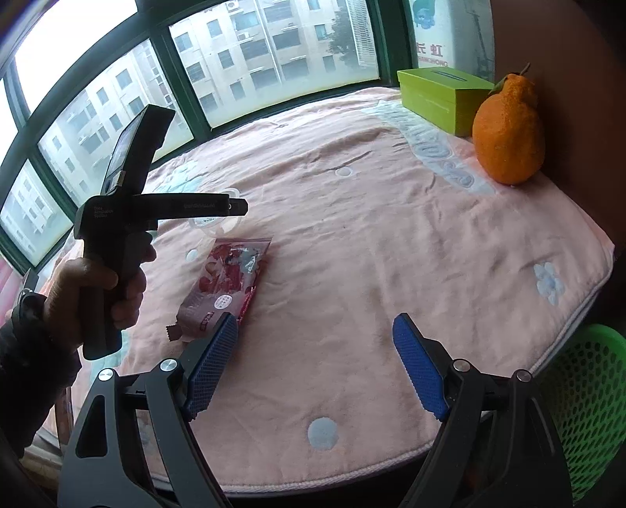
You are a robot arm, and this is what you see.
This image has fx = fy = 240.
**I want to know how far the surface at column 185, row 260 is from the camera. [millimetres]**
~282 mm.

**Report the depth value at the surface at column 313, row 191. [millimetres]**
~303 mm.

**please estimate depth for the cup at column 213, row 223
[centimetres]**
~30 cm.

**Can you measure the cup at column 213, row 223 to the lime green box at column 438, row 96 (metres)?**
~0.42 m.

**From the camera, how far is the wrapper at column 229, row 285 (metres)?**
~0.22 m.

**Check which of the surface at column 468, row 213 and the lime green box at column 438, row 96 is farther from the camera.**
The lime green box at column 438, row 96.

